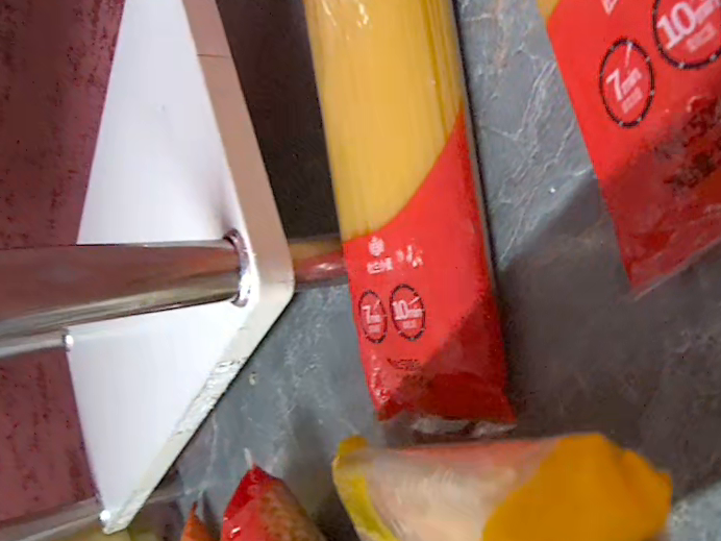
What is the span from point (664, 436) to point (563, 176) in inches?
3.39

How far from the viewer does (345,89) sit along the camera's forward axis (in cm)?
29.4

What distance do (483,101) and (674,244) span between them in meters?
0.11

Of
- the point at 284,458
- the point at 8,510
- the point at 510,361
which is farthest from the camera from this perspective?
the point at 8,510

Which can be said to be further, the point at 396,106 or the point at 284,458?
the point at 284,458

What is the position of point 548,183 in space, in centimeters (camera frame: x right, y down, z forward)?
(6.6, -2.8, 23.5)

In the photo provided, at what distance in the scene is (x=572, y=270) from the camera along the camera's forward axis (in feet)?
0.75

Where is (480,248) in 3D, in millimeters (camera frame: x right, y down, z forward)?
(46, -8, 258)

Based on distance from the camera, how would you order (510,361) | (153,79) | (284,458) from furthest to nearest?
1. (284,458)
2. (153,79)
3. (510,361)

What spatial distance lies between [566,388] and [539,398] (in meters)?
0.02

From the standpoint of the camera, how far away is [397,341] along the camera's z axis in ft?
0.95

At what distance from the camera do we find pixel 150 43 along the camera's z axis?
1.271 ft

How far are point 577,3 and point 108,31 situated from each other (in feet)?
1.82

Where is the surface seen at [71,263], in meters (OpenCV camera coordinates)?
(-0.098, -0.002, 0.283)

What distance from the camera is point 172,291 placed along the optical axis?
0.977 ft

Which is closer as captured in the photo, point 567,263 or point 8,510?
point 567,263

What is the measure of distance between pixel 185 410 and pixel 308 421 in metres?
0.07

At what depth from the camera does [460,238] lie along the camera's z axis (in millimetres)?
258

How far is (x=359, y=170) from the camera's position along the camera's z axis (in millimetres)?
293

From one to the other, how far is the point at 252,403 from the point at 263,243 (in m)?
0.24

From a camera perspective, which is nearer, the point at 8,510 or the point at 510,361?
the point at 510,361

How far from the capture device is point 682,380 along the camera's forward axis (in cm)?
19.2

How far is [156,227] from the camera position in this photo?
42.0 centimetres
